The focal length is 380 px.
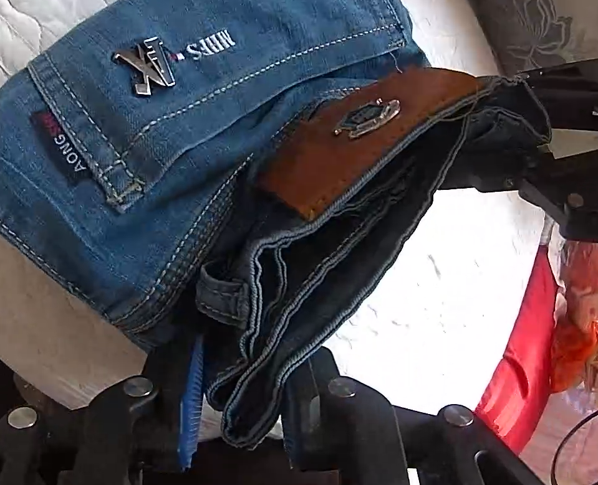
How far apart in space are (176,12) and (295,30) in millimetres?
48

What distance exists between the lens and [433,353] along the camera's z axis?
37.0cm

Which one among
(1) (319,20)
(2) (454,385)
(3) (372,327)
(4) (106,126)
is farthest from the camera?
(2) (454,385)

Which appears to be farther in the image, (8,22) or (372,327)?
(372,327)

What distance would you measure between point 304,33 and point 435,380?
37.3 centimetres

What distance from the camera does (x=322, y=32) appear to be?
0.144 metres

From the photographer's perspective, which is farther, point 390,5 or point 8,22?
point 390,5

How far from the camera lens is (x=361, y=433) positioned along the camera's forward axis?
3.02 inches

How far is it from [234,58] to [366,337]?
22.9cm

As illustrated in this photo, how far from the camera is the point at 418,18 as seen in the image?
0.982ft

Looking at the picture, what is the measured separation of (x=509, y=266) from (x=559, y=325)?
59.8cm

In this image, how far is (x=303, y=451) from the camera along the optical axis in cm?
8.2

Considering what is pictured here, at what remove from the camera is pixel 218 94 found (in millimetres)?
120

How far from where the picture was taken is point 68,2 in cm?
12.4

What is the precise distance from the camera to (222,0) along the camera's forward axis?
0.121 m

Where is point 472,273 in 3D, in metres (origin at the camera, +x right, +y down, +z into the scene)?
(0.198, 0.037, 0.404)

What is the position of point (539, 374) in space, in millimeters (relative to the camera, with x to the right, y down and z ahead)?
(619, 338, 798)

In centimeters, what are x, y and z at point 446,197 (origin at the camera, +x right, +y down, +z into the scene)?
(14.1, -4.0, 34.6)

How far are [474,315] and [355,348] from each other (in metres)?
0.217

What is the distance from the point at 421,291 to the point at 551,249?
24.01 inches

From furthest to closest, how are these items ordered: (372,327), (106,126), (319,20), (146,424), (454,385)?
(454,385) > (372,327) > (319,20) > (106,126) > (146,424)

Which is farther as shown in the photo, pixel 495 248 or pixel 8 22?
pixel 495 248

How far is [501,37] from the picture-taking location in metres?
0.408
